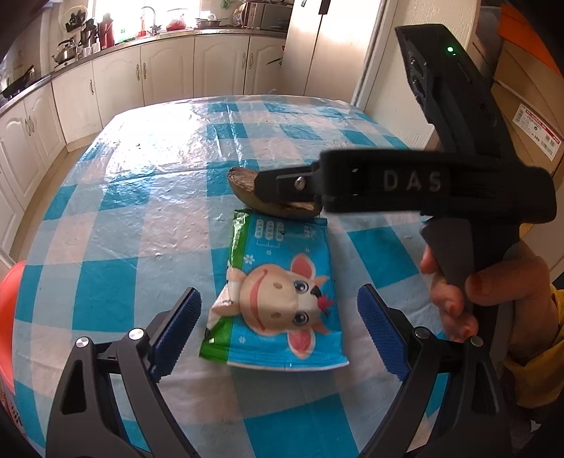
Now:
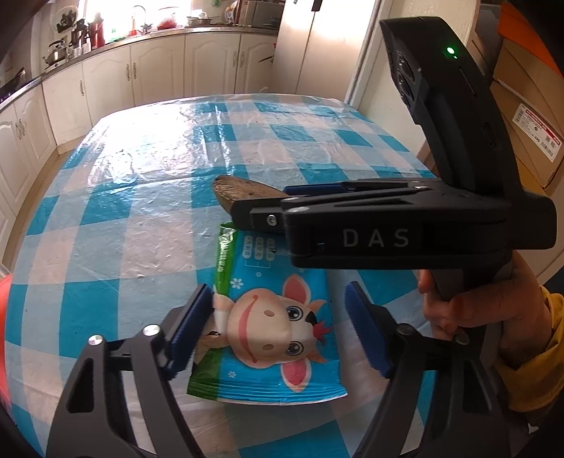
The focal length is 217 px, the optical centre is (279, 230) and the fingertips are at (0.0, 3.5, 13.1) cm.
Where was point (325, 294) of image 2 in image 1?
[329, 272]
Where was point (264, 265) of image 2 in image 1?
[274, 244]
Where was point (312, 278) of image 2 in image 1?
[317, 258]
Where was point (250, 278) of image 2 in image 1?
[261, 255]
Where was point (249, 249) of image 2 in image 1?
[261, 231]
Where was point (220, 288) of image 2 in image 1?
[234, 262]
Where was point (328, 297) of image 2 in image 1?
[331, 275]
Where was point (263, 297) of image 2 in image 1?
[273, 271]
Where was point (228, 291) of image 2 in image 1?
[241, 265]
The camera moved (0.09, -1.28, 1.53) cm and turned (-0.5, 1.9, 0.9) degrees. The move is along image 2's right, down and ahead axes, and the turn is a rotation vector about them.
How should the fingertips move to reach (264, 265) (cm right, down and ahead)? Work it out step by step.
In image 1: (274, 244)
Lens distortion: small
Corrected for the turn = (274, 244) rotated by (0.5, -1.9, -0.9) degrees = (267, 242)
Parallax in y = 242 − 265 = -23 px
Pixels from centre = 242 − 230 = 12 px
Depth = (focal length × move down − pixels from centre × move ahead) ÷ parallax = (217 × (-1.28) − 12 × 1.53) ÷ (-23) = (-277.76 − 18.36) ÷ (-23) = -296.12 ÷ (-23) = 12.9 cm
Right of the camera = (x − centre x) × depth ÷ focal length = (264 − 279) × 12.9 ÷ 217 = -0.9 cm
Down from the camera = (y − centre y) × depth ÷ focal length = (265 − 230) × 12.9 ÷ 217 = 2.1 cm
From the fingertips = (right, down, depth) − fingertips = (-0.9, 2.1, 12.9) − (0.0, 3.5, 13.1) = (-0.9, -1.4, -0.2) cm
If I closed now, would that point be between the fingertips? maybe
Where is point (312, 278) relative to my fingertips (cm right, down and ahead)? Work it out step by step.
In image 1: (317, 258)
Lens distortion: small
Corrected for the turn = (317, 258) rotated by (0.5, -1.9, -0.9) degrees = (310, 255)
Parallax in y = 255 − 278 = -23 px
Pixels from centre = 255 − 230 = 25 px
Depth = (focal length × move down − pixels from centre × move ahead) ÷ parallax = (217 × (-1.28) − 25 × 1.53) ÷ (-23) = (-277.76 − 38.25) ÷ (-23) = -316.01 ÷ (-23) = 13.7 cm
Right of the camera ≈ 2.1 cm
Down from the camera ≈ 3.2 cm
From the fingertips = (right, down, depth) − fingertips = (2.1, 3.2, 13.7) − (0.0, 3.5, 13.1) = (2.1, -0.3, 0.6) cm
If I closed now, would that point be between the fingertips? maybe
